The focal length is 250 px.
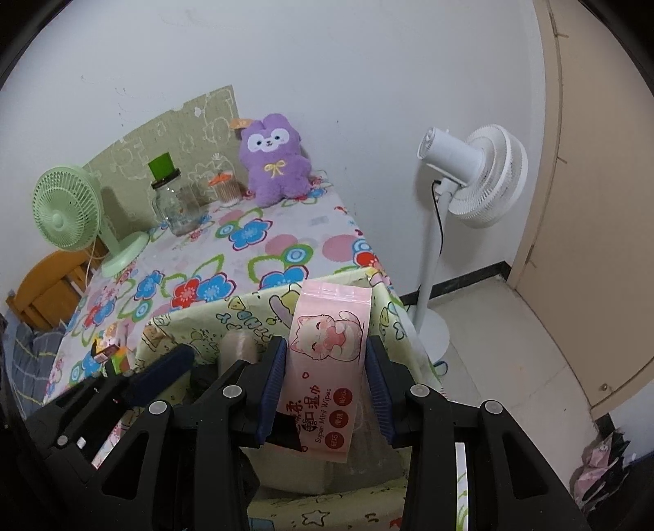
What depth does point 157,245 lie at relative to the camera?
1.647 ft

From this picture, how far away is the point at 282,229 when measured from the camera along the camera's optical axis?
1.390ft

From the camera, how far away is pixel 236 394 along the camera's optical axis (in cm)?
7.5

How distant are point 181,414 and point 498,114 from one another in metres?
0.987

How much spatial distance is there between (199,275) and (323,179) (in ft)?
1.152

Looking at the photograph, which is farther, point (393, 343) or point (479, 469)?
point (393, 343)

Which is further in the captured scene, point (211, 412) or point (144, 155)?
point (144, 155)

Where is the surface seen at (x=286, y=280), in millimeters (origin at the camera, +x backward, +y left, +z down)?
(-329, 51, 1)

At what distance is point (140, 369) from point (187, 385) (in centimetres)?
5.6

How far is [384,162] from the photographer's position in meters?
0.638

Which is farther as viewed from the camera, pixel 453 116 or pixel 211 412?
pixel 453 116

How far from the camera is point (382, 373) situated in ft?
0.293

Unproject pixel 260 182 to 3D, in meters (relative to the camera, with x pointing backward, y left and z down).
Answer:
(-0.472, 0.130, -0.197)

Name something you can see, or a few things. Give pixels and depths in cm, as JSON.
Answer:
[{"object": "yellow cartoon-print fabric bin", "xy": [196, 327], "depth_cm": 18.3}]

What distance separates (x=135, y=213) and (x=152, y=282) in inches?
13.40

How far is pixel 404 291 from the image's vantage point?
1.016 meters

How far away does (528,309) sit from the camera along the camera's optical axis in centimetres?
95.6

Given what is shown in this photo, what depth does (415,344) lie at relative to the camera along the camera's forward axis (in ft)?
0.448
